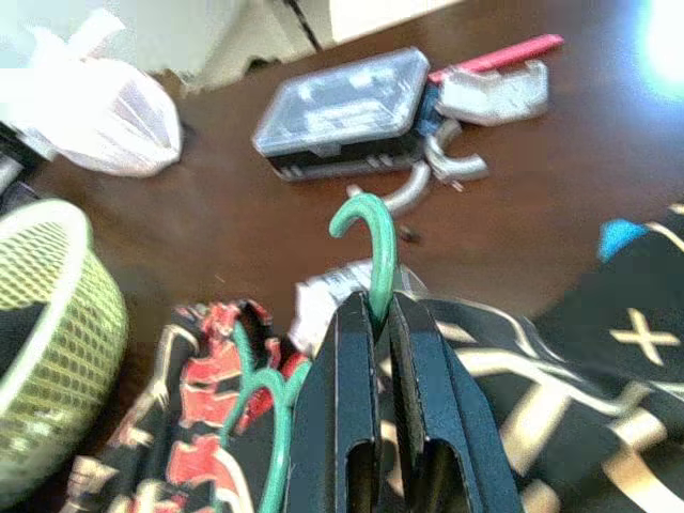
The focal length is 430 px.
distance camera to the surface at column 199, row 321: 31cm
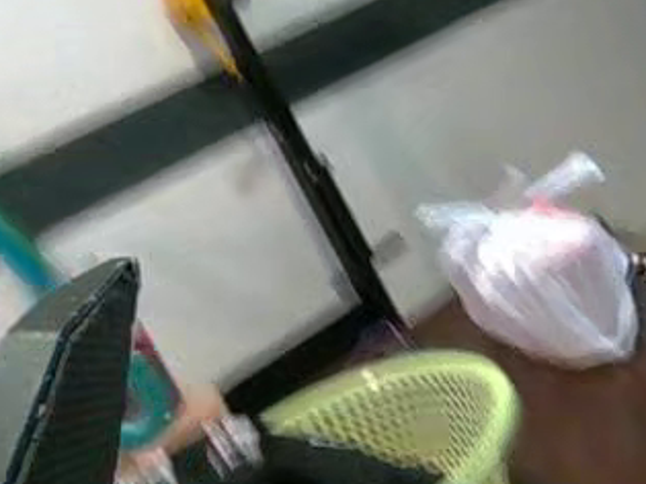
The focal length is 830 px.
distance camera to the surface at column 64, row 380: 8cm
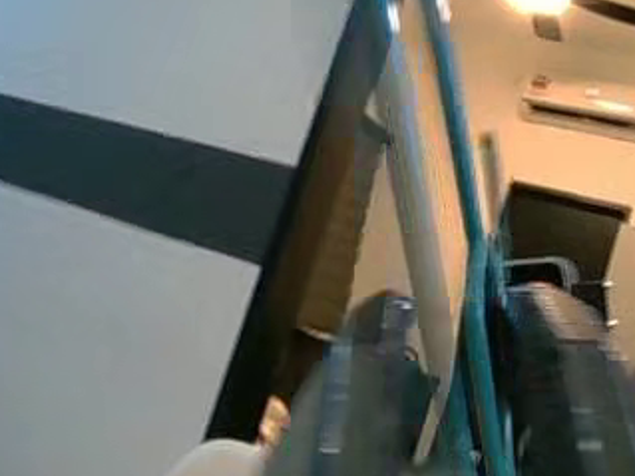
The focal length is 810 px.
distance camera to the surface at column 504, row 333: 9cm
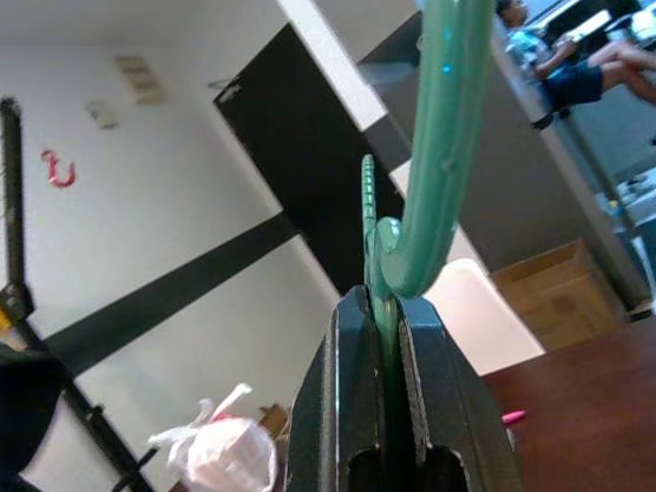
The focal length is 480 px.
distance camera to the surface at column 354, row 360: 8cm
